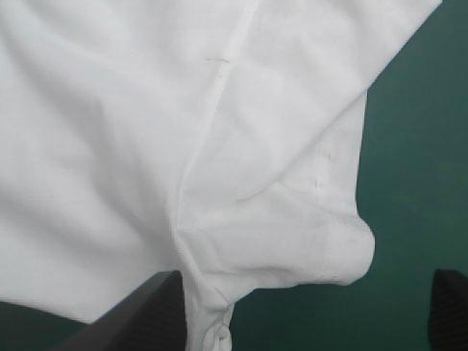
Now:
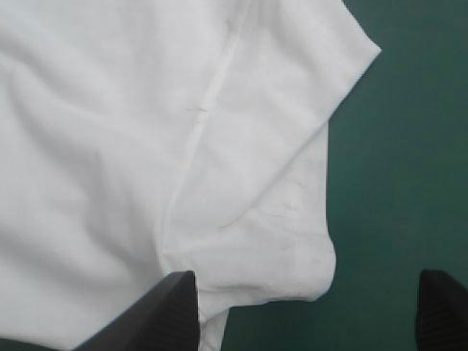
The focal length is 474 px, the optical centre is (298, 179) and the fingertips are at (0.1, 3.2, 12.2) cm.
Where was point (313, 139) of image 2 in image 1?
[352, 105]
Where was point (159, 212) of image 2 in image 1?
[172, 179]
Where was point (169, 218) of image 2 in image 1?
[184, 188]
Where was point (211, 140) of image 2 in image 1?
[235, 99]
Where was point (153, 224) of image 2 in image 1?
[166, 193]
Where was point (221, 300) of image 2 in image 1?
[244, 282]
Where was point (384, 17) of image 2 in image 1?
out of view
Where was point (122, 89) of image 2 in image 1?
[130, 28]
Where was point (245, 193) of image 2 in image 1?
[272, 164]
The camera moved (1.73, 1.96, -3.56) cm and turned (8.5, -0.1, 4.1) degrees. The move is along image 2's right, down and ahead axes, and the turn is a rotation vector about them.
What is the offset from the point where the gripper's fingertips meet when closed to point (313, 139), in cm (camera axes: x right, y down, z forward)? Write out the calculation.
Same point in image 1: (352, 105)
Lens distortion: small
Without the rotation = (352, 105) rotated by (-8.5, 0.1, -4.1) degrees = (349, 172)
Shift in x = 349 − 313 = 36 px
Pixels from centre = 349 − 298 = 51 px
Depth = (focal length × move right − pixels from centre × move ahead) ÷ shift = (474 × 1.73 − 51 × (-3.56)) ÷ 36 = (820.02 − (-181.56)) ÷ 36 = 1001.58 ÷ 36 = 27.8 cm
Right of the camera = (x − centre x) × depth ÷ focal length = (313 − 298) × 27.8 ÷ 474 = 0.9 cm
Down from the camera = (y − centre y) × depth ÷ focal length = (139 − 179) × 27.8 ÷ 474 = -2.3 cm
From the fingertips = (right, down, depth) − fingertips = (0.9, -2.3, 27.8) − (0.1, 3.2, 12.2) = (0.8, -5.5, 15.6) cm
Between the fingers? no
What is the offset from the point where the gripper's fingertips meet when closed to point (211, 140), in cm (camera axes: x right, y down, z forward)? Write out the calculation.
Same point in image 1: (235, 99)
Lens distortion: small
Without the rotation = (235, 99) rotated by (-8.5, 0.1, -4.1) degrees = (234, 175)
Shift in y = 175 − 140 = 35 px
Pixels from centre = 175 − 179 = -4 px
Depth = (focal length × move down − pixels from centre × move ahead) ÷ shift = (474 × 1.96 − (-4) × (-3.56)) ÷ 35 = (929.04 − 14.24) ÷ 35 = 914.8 ÷ 35 = 26.1 cm
Right of the camera = (x − centre x) × depth ÷ focal length = (211 − 298) × 26.1 ÷ 474 = -4.8 cm
Down from the camera = (y − centre y) × depth ÷ focal length = (140 − 179) × 26.1 ÷ 474 = -2.1 cm
From the fingertips = (right, down, depth) − fingertips = (-4.8, -2.1, 26.1) − (0.1, 3.2, 12.2) = (-4.9, -5.3, 13.9) cm
Between the fingers? no
